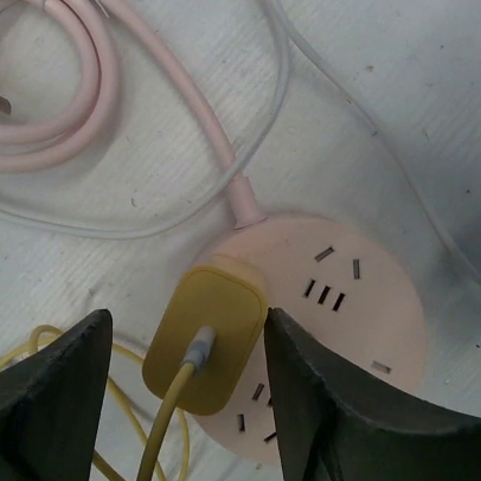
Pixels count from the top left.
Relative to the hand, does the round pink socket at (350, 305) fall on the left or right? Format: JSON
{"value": "right"}
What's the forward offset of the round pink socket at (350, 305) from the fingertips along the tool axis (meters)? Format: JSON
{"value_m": 0.017}
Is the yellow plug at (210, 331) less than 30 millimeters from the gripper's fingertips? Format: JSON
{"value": true}
